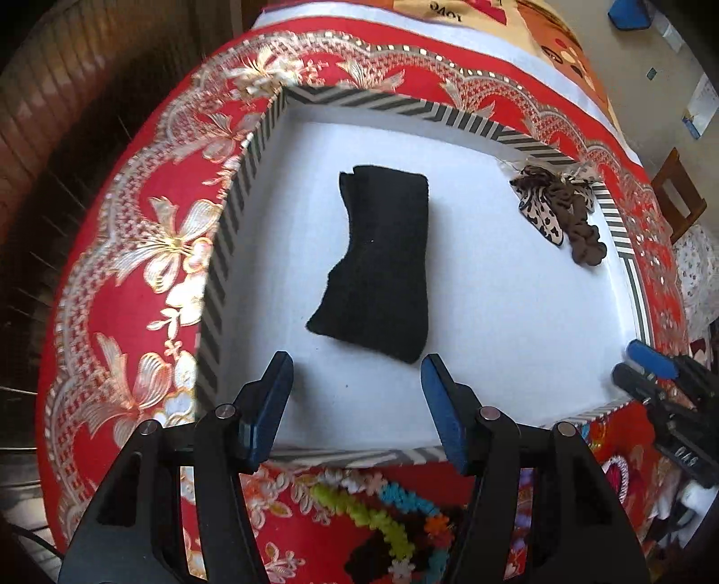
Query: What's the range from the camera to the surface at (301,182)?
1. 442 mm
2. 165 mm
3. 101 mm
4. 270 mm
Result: 2.
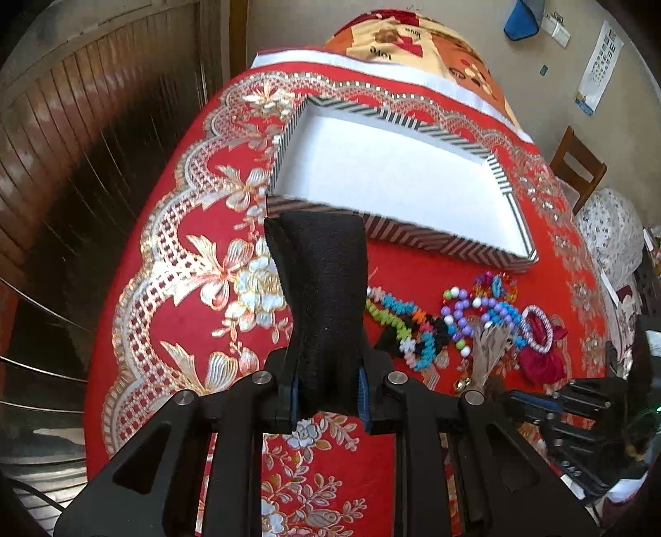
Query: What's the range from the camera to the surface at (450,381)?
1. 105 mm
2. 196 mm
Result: 2.
